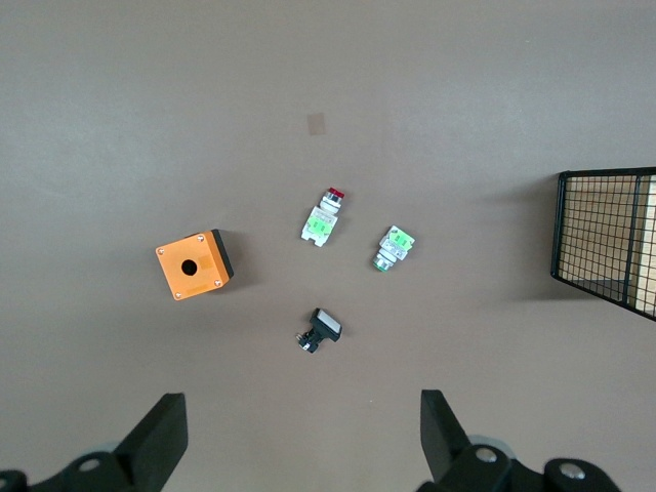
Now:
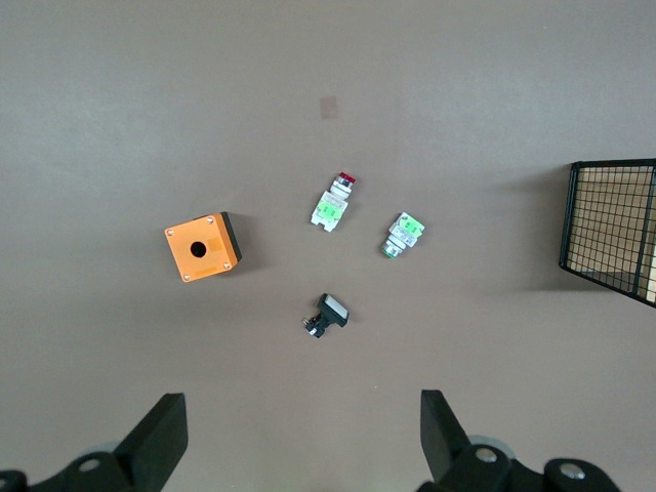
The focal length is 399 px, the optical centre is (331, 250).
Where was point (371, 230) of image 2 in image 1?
[361, 244]
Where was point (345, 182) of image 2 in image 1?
[335, 198]
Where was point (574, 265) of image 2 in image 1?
[565, 275]
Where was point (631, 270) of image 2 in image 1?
[620, 278]
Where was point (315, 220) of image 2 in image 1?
[305, 236]
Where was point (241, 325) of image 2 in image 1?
[234, 341]
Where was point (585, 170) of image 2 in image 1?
[573, 180]
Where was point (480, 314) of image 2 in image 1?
[473, 325]
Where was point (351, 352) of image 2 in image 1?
[345, 366]
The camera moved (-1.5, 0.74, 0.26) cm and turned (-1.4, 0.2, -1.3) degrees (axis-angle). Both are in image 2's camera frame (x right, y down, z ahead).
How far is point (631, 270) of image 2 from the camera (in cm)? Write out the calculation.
Same point in image 1: (620, 278)
Lens distortion: small
Without the rotation = (620, 278) rotated by (1.4, -0.2, 1.3) degrees = (617, 275)
Shift in x = 617 - 631 = -14 px
Pixels from centre = 617 - 331 = 286 px
Depth = (focal length * move right - pixels from centre * move ahead) / shift = (399 * (-1.5) - 286 * 0.26) / (-14) = (-598.5 - 74.36) / (-14) = -672.86 / (-14) = 48.1 cm
